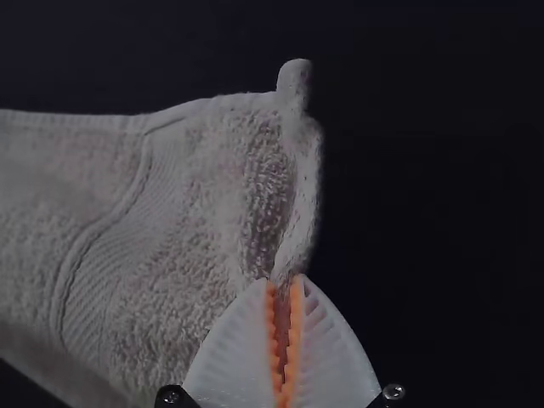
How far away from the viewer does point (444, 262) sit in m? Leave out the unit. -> 0.185
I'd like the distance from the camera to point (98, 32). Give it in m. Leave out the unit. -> 0.290
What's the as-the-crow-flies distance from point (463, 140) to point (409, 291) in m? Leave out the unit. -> 0.075
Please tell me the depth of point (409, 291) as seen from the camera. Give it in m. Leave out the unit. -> 0.186
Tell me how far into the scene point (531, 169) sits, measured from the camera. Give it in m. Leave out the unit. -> 0.187
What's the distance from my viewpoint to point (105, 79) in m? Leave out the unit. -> 0.269
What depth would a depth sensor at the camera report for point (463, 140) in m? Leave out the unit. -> 0.200
